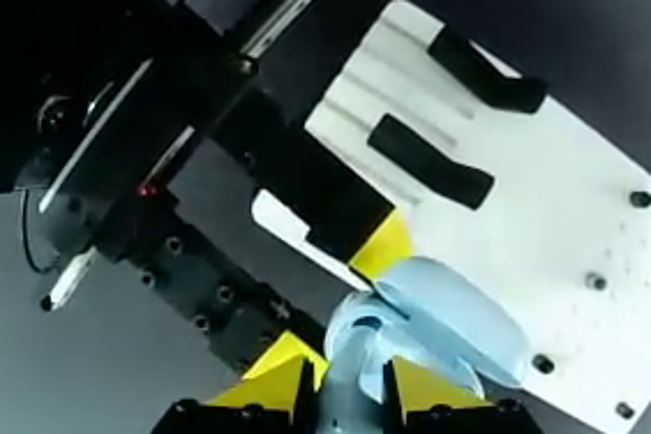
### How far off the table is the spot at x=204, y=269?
15.0 centimeters.

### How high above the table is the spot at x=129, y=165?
16.1 centimeters.

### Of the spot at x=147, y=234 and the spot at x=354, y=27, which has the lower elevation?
The spot at x=354, y=27.

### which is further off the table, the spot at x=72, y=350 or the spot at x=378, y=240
The spot at x=378, y=240.

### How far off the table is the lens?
28.5 centimeters.

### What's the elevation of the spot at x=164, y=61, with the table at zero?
16.4 centimeters.

